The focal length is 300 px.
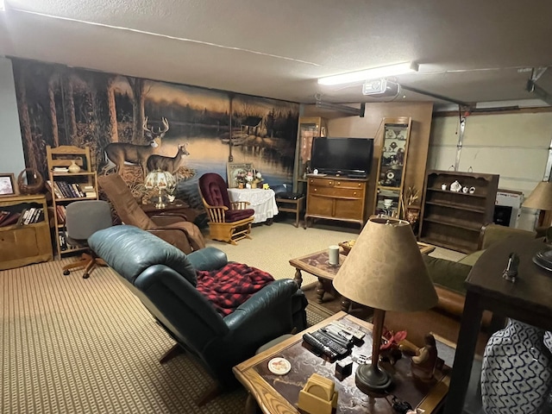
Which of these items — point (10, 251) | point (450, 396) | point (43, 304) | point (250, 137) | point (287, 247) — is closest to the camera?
point (450, 396)

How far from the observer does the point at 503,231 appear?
10.3 feet

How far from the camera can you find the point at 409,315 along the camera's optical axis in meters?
1.98

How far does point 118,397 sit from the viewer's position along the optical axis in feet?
5.87

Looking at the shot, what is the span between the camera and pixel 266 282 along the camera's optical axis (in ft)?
7.35

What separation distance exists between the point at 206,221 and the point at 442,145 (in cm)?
442

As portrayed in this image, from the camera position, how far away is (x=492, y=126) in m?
4.88

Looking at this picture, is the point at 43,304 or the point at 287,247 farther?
the point at 287,247

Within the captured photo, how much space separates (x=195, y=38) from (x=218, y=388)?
2547 millimetres

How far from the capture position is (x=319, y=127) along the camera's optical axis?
583cm

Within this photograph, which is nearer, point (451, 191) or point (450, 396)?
point (450, 396)

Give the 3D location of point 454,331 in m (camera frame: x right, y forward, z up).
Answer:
(1.02, 1.74, -0.71)

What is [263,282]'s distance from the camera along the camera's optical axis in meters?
2.23

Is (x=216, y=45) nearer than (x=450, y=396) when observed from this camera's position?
No

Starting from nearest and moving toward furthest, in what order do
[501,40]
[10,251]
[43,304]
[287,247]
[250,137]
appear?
[501,40] < [43,304] < [10,251] < [287,247] < [250,137]

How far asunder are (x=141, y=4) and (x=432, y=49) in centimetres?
221

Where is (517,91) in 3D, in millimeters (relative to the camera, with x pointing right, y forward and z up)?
(3232, 4043, 1538)

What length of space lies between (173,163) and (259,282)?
127 inches

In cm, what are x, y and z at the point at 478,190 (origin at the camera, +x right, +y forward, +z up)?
(300, 448, 25)

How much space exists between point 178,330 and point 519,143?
5500 mm

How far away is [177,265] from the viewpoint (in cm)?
151

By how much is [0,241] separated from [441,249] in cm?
574

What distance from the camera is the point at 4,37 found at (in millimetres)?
2625
